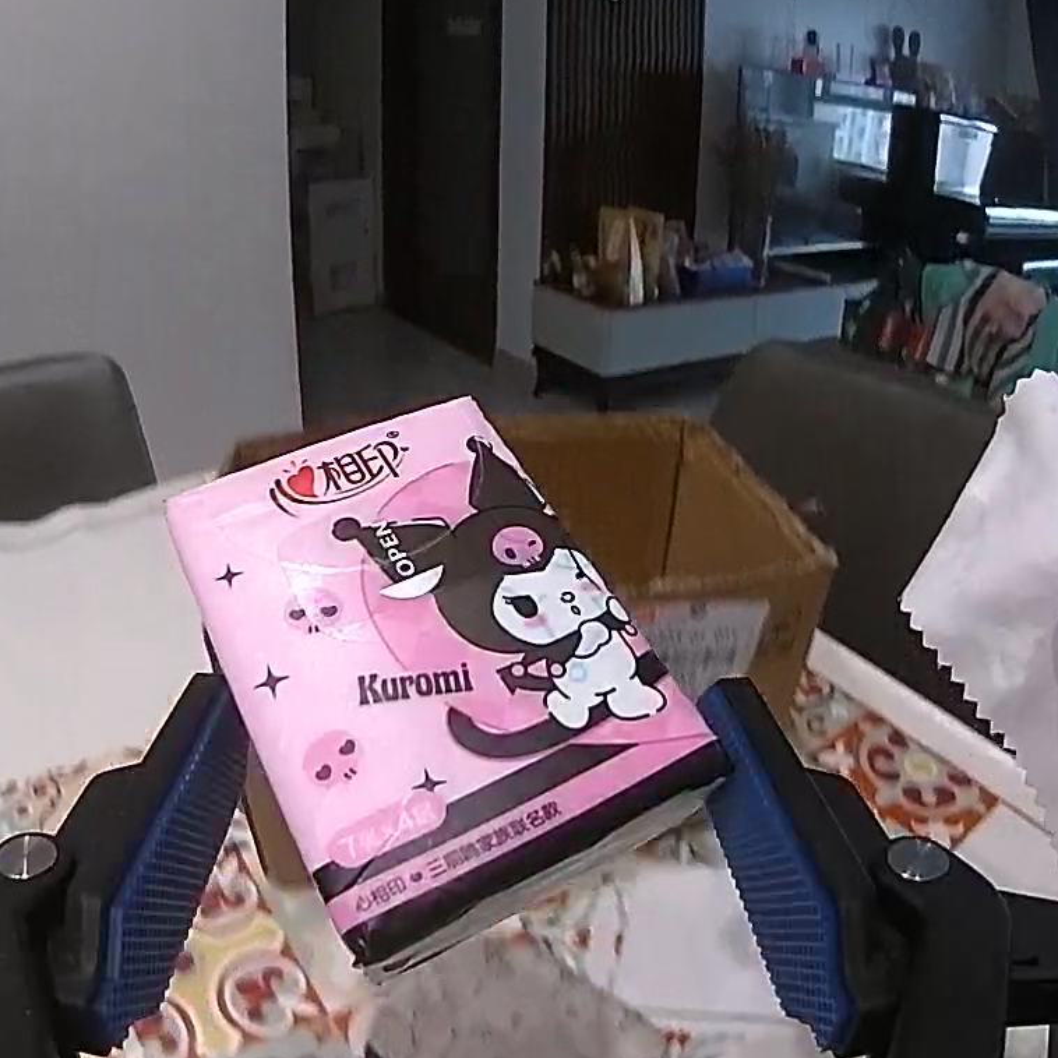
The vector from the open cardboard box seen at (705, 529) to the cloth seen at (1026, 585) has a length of twenty-six centimetres.
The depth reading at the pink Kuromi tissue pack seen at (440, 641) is ten centimetres.
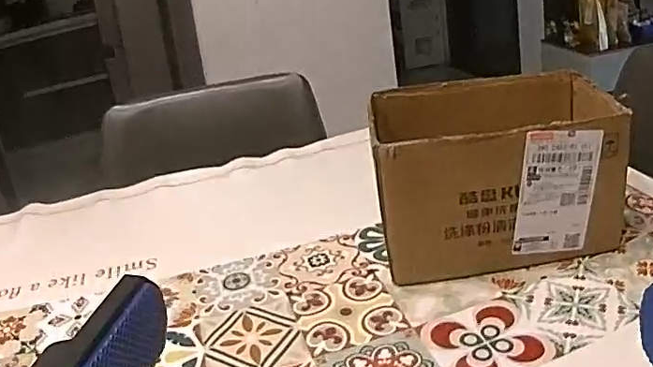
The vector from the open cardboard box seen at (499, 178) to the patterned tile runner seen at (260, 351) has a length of twenty-five centimetres.
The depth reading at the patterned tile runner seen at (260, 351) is forty-five centimetres.
